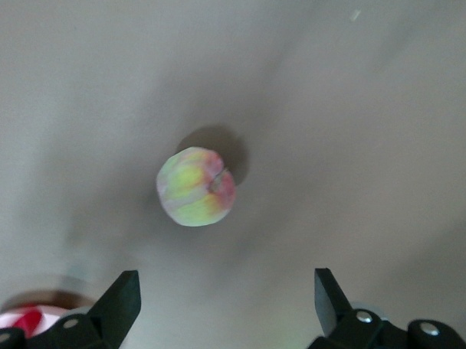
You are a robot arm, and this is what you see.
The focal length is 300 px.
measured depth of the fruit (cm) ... 26
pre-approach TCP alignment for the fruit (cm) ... 3 to the left and 3 up
